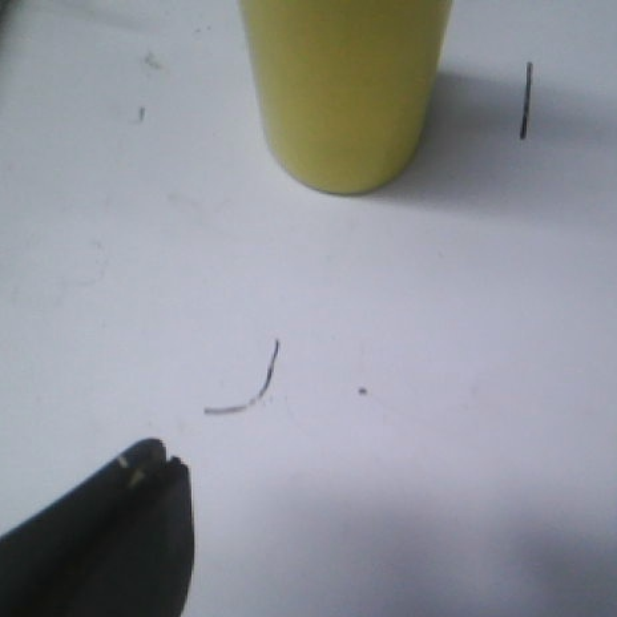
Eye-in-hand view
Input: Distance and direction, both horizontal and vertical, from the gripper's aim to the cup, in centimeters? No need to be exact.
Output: left by 2, up by 7
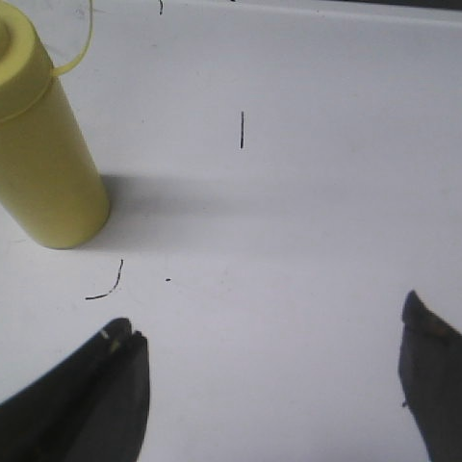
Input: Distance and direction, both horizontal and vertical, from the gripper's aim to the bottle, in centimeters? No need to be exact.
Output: left by 12, up by 3
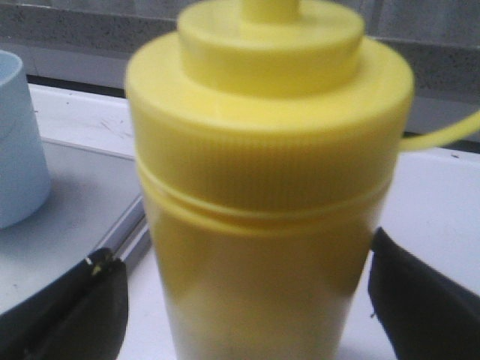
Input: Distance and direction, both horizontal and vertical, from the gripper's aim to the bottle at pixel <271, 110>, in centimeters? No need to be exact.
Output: right by 0, up by 6
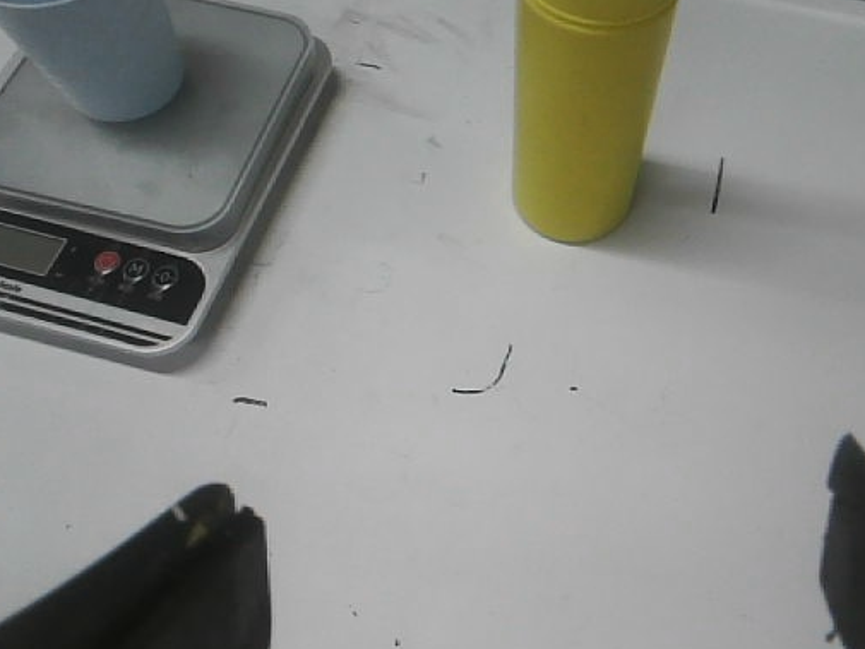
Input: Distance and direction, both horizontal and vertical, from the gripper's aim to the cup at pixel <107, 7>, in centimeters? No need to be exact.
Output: left by 18, up by 6
